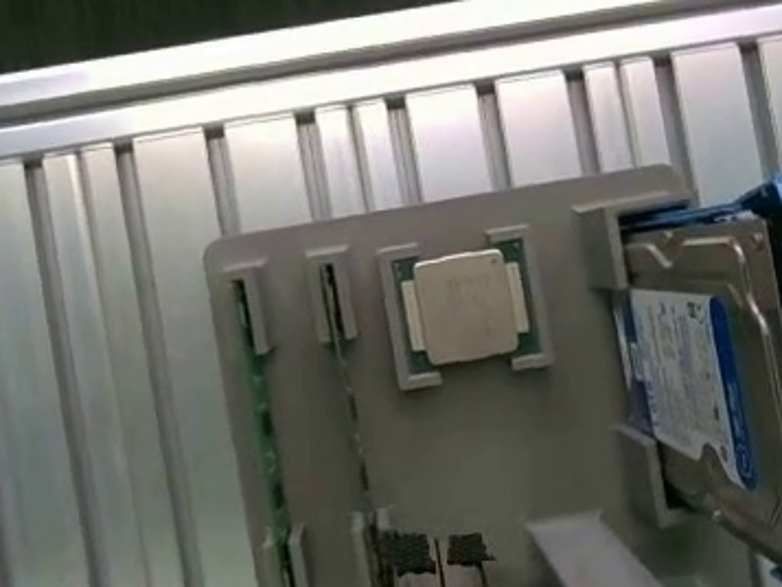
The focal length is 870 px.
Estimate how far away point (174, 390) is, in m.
0.368
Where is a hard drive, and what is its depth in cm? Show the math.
Location: (741, 325)
Edges: (734, 216), (781, 574)
Apparent size = √((781 - 734)² + (574 - 216)²) = 361 px
Actual size ≈ 10.4 cm
Depth = focal length · actual size / apparent size = 870 · 10.4 / 361 = 25.1 cm
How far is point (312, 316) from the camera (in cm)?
36.4
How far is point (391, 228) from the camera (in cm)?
36.8
